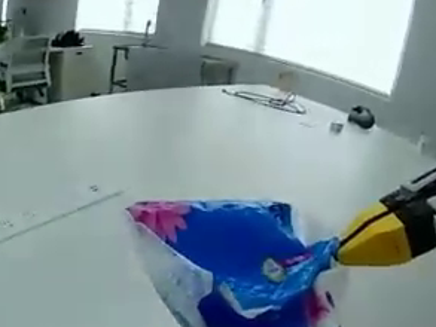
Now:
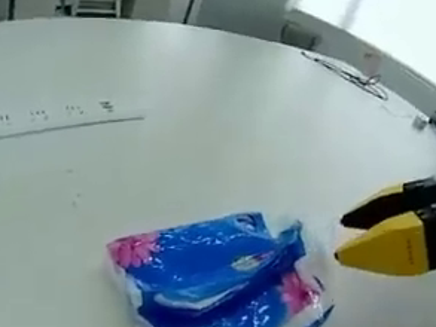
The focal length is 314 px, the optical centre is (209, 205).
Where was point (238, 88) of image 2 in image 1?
[178, 148]
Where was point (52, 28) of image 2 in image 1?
[18, 124]
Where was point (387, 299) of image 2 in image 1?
hidden
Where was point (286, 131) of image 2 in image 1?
[219, 174]
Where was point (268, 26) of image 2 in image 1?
[188, 67]
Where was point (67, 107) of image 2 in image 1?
[69, 195]
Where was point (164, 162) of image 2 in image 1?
hidden
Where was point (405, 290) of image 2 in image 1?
hidden
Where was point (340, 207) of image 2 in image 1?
hidden
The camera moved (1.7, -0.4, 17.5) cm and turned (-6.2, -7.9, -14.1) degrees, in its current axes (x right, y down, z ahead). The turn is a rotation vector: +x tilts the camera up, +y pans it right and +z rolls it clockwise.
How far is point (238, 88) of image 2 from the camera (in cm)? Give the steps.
In image 1: (178, 148)
Lens distortion: too large to triangulate
Depth by eye ≈ 52.9 cm
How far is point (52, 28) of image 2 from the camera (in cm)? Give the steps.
In image 1: (18, 124)
Lens distortion: too large to triangulate
Depth by eye ≈ 57.0 cm
